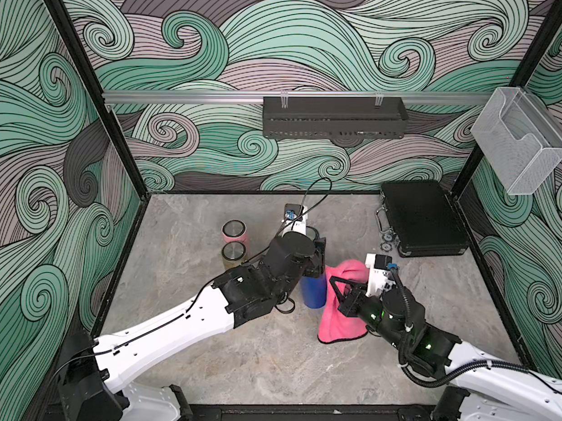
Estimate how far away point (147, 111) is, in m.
1.023
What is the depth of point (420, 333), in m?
0.607
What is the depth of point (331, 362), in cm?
84.4
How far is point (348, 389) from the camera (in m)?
0.804
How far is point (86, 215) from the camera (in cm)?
93.5
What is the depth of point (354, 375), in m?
0.825
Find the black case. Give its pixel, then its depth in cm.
(421, 230), 107.0 cm
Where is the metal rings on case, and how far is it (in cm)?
(385, 222), 114.8 cm
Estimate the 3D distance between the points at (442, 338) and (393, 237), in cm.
51.2
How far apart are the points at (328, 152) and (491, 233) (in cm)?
59.9
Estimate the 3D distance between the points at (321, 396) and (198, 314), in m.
0.485
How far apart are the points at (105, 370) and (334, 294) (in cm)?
47.6
